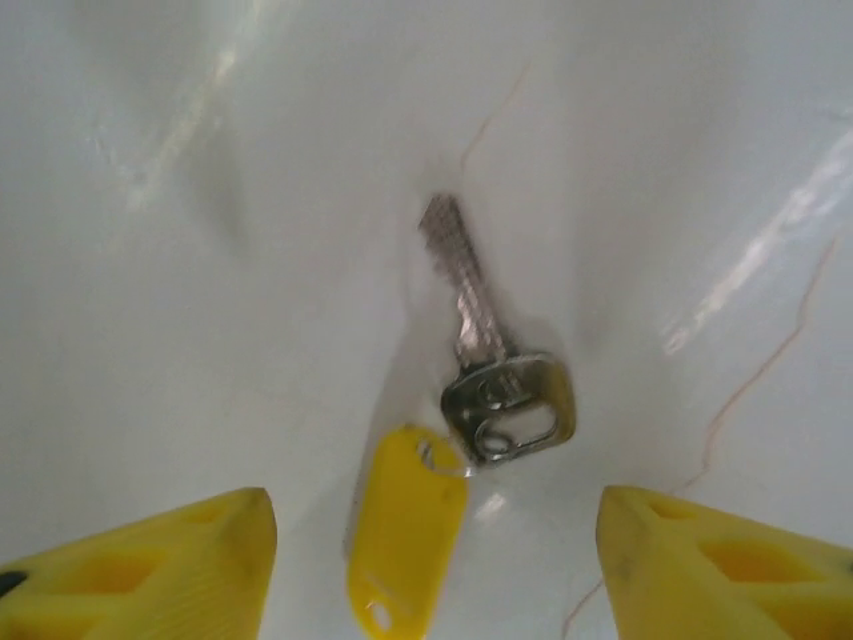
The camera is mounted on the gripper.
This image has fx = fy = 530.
What are the components, in centimetres, of the vector that starts at the fingertips and ends at the silver key? Use camera axes x right, y up, z backward. Answer: [1.4, 2.3, -0.5]
The yellow tag's position minus the fingertip position, in camera axes x right, y up, z backward, units of centimetres: what is it? Answer: [-0.4, -0.3, -1.0]
